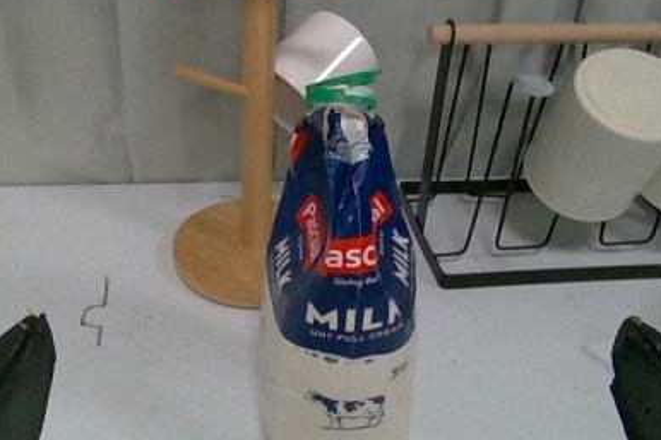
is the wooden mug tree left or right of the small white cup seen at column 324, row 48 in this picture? Left.
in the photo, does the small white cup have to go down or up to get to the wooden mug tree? Down.
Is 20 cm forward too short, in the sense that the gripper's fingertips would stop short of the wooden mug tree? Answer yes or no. Yes.
